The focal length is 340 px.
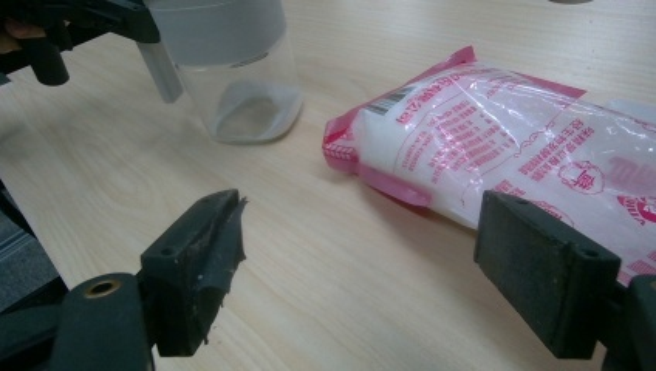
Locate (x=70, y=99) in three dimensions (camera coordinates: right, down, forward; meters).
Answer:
(-0.297, -0.099, 0.386)

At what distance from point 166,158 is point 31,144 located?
0.555 ft

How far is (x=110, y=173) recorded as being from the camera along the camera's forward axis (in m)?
0.271

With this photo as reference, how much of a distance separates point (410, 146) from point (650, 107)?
178 millimetres

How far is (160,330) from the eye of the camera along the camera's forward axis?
0.229 ft

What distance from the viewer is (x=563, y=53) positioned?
0.934 ft

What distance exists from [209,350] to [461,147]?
155 millimetres

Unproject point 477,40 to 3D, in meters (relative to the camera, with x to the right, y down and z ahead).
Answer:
(0.145, -0.140, 0.324)

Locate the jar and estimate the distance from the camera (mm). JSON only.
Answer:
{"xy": [235, 70], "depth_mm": 230}

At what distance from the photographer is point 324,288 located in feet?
0.562

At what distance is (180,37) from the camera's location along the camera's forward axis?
8.35 inches

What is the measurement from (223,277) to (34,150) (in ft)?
1.155

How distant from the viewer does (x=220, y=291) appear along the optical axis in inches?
3.14

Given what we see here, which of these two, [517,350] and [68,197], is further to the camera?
[68,197]

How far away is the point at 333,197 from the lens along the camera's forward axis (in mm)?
214

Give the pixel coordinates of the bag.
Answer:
(511, 146)

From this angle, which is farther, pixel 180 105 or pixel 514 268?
pixel 180 105

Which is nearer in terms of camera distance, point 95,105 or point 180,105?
point 180,105

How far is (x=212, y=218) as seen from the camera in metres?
0.083
